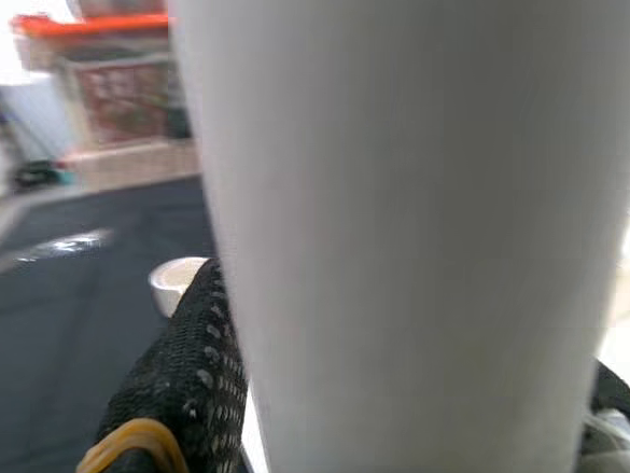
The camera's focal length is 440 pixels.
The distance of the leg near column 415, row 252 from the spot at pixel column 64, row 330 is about 43 cm.
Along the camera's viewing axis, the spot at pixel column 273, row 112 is 5 cm out.
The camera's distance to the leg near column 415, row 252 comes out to 5 cm.
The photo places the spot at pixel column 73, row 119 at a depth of 101 cm.
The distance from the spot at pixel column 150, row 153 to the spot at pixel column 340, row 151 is 109 cm.
